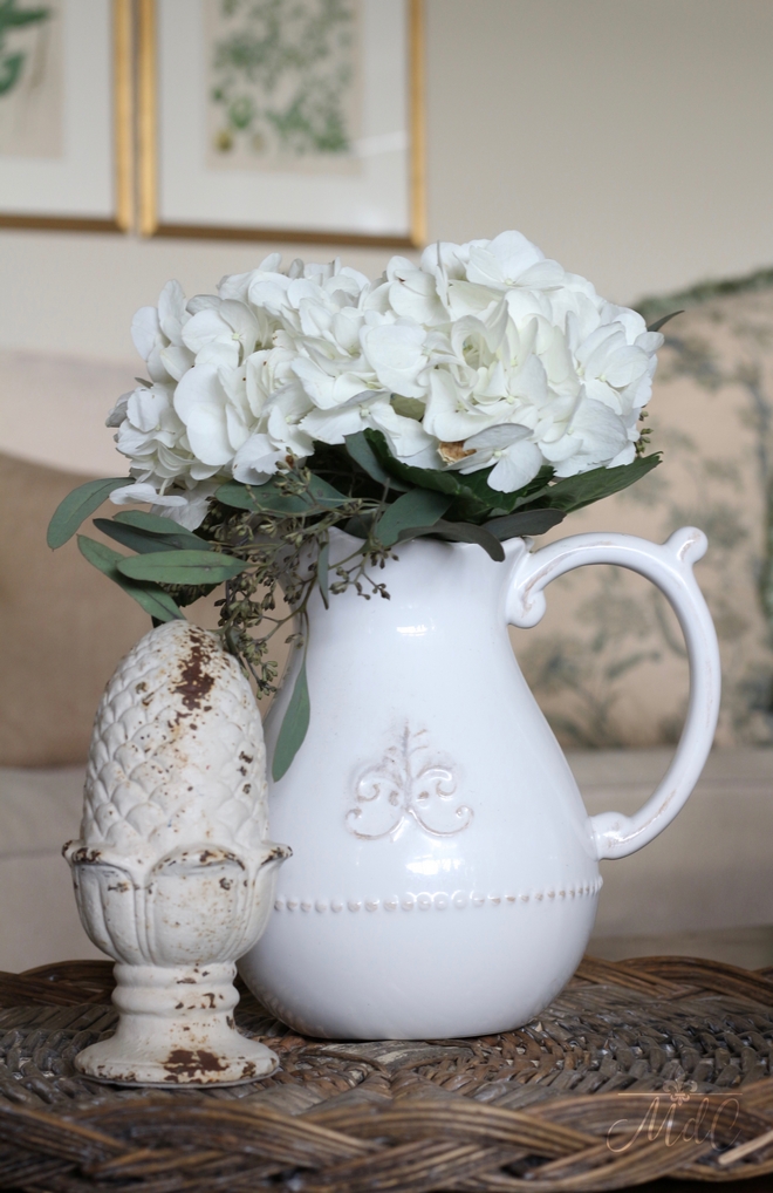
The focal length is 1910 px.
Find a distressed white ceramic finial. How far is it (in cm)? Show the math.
Location: (176, 858)
Edge pixels: (172, 1083), (179, 621)
Size in pixels = √((179 - 172)² + (1083 - 621)²) = 462 px
Real size ≈ 18.6 cm
Distance from the camera = focal length × real size / size in pixels = 1910 × 18.6 / 462 = 76.9 cm
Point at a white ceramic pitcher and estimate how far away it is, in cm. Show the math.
Location: (451, 797)
Edge pixels: (350, 1037), (555, 543)
Size in pixels = √((555 - 350)² + (1037 - 543)²) = 535 px
Real size ≈ 24.0 cm
Distance from the camera = focal length × real size / size in pixels = 1910 × 24.0 / 535 = 85.7 cm
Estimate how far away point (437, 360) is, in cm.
82.3
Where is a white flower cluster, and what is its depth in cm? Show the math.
Location: (384, 370)
Edge pixels: (117, 403), (661, 341)
Size in pixels = √((661 - 117)² + (403 - 341)²) = 548 px
Real size ≈ 24.2 cm
Distance from the camera = focal length × real size / size in pixels = 1910 × 24.2 / 548 = 84.3 cm
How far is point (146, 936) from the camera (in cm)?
75.9
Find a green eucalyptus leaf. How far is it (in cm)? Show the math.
Location: (595, 484)
Edge pixels: (539, 504), (659, 461)
Size in pixels = √((659 - 539)² + (504 - 461)²) = 127 px
Real size ≈ 5.9 cm
Distance from the camera = focal length × real size / size in pixels = 1910 × 5.9 / 127 = 88.7 cm
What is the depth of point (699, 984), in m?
1.006
